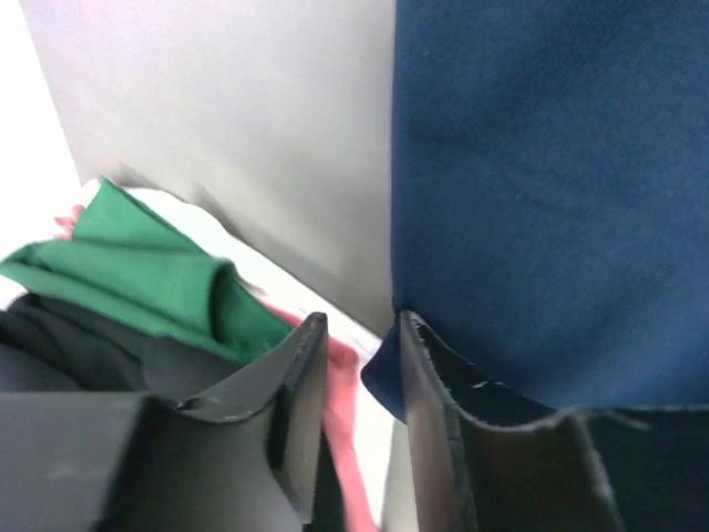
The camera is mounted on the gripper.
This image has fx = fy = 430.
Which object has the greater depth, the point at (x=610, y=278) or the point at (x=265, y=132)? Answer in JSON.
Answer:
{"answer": "point at (x=265, y=132)"}
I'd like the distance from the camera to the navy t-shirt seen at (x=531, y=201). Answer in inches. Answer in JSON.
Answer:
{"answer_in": 3.8}
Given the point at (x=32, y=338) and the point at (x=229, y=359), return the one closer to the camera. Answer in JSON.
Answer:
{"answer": "point at (x=229, y=359)"}
